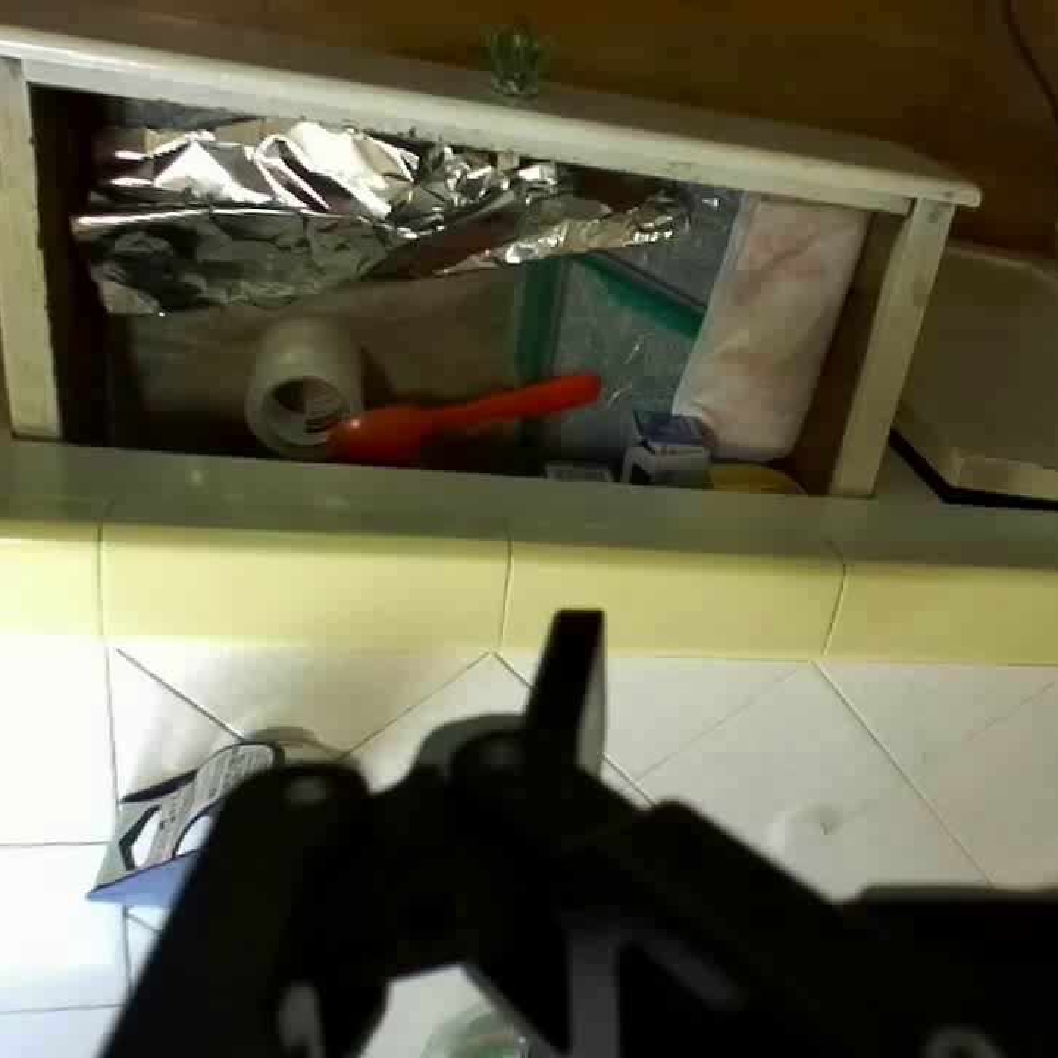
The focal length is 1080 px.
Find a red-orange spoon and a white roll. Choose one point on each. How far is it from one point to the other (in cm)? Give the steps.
Red-orange spoon: at (381, 438), depth: about 56.6 cm
White roll: at (303, 384), depth: about 55.6 cm
Offset in the image plane: about 4.6 cm
Depth offset = 56.6 - 55.6 = 1.0 cm
Distance = sqrt(offset in the image plane^2 + depth offset^2) = sqrt(4.6^2 + 1.0^2) = 4.7 cm
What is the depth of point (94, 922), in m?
0.51
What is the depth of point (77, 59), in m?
0.42
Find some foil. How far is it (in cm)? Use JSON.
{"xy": [257, 210], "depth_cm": 51.8}
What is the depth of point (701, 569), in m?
0.48
